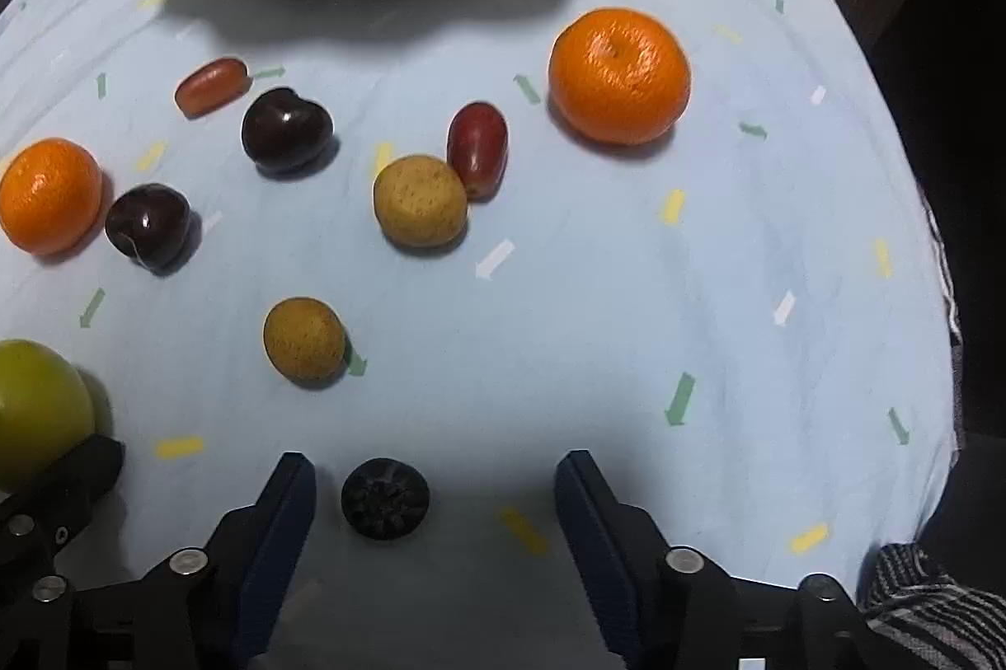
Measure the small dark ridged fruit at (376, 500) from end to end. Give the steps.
Physical size: about 2.2 cm
Endpoints: (340, 500), (430, 500)
Size in pixels = 430 - 340 = 90 px
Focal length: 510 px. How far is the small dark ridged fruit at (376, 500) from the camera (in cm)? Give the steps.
Depth = focal length * physical size / size in pixels = 510 * 2.2 / 90 = 12.5 cm
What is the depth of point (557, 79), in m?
0.146
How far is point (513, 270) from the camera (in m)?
0.147
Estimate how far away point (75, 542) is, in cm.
12.6
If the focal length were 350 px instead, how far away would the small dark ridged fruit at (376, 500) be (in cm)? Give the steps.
Depth = focal length * physical size / size in pixels = 350 * 2.2 / 90 = 8.6 cm
